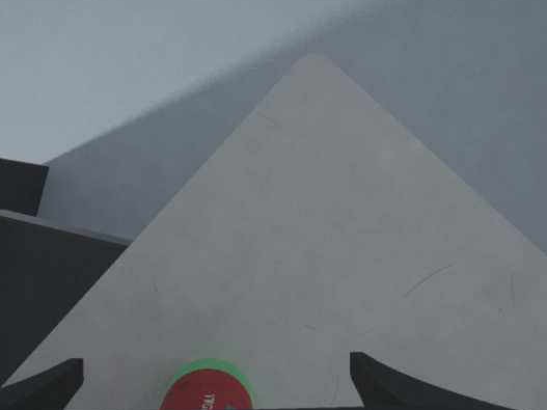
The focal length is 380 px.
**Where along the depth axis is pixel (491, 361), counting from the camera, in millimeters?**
250 mm.

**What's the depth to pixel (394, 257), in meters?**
It's roughly 0.24 m from the lens.

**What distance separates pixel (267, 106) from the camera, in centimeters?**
Maybe 24 cm.

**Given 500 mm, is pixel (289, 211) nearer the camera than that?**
yes

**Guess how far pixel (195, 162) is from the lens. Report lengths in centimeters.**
The depth is 88 cm.

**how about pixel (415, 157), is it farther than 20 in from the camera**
no

